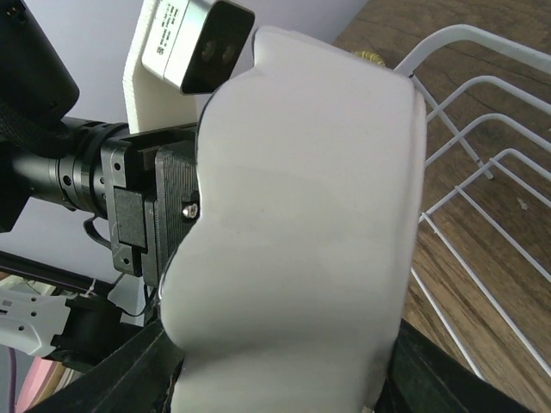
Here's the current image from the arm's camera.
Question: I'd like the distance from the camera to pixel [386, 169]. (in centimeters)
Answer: The camera is 7.3 cm from pixel [386, 169].

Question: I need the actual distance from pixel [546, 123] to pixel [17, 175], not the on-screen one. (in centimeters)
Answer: My estimate is 35.2 cm.

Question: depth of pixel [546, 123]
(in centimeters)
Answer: 23.7 cm from the camera.

